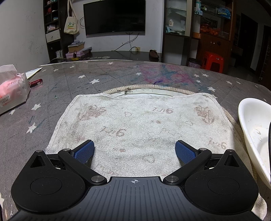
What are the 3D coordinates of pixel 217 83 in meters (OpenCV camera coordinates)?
(0.247, -0.084, 0.314)

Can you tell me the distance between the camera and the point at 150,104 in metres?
0.226

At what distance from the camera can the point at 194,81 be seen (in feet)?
1.012

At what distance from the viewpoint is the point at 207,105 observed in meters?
0.218

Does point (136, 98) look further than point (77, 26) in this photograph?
No

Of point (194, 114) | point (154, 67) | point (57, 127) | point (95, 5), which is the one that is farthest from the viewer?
point (95, 5)

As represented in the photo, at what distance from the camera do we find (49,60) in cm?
188.5

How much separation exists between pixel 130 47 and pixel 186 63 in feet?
3.228

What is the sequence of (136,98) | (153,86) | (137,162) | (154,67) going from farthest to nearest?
(154,67) → (153,86) → (136,98) → (137,162)

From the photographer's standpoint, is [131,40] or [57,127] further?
[131,40]

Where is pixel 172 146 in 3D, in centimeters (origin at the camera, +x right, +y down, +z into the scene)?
(5.0, 4.6, 15.6)

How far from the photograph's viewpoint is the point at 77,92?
9.99 inches

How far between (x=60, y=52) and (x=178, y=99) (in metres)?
2.400

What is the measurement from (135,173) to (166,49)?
2068 mm

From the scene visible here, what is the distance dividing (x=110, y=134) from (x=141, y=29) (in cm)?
207.8

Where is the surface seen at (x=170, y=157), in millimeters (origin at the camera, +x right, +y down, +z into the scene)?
(44, 56, 143)

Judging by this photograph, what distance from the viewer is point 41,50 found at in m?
1.545

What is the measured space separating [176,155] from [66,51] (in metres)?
2.398

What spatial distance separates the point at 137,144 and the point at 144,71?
0.247 meters

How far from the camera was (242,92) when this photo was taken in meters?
0.283

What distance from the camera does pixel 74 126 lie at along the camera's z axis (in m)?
0.179

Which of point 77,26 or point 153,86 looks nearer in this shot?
point 153,86

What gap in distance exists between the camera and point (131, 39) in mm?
1907
